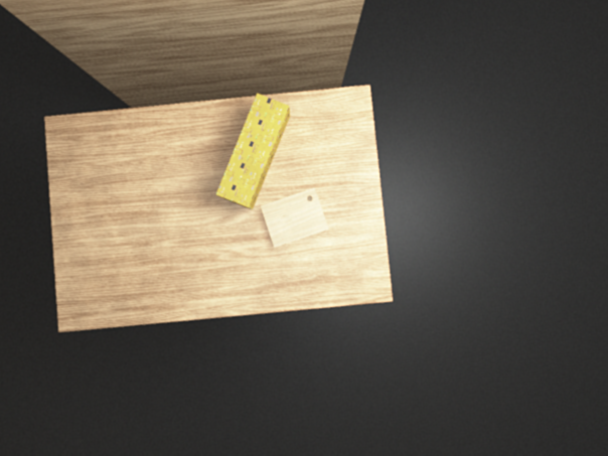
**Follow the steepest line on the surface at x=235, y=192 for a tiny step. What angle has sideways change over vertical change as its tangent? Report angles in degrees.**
90°.

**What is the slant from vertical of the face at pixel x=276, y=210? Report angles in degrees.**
90°.

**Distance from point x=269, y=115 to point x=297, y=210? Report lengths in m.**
0.23 m.

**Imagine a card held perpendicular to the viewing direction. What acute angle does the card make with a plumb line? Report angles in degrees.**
88°.

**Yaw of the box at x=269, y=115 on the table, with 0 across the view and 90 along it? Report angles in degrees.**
68°.

